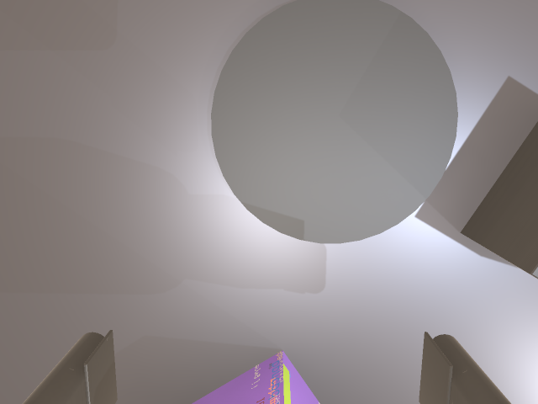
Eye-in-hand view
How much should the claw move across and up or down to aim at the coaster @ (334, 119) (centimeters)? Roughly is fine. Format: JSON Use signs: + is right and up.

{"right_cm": 2, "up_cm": 6}

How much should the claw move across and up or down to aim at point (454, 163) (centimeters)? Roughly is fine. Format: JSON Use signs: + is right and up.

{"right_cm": 7, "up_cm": 5}

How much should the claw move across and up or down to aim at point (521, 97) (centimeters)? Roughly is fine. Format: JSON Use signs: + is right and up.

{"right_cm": 9, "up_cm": 7}

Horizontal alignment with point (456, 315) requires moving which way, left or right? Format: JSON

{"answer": "right"}

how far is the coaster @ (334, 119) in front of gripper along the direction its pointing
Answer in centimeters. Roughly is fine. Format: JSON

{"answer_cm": 5}

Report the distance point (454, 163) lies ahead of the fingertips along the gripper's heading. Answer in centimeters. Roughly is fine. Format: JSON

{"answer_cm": 6}

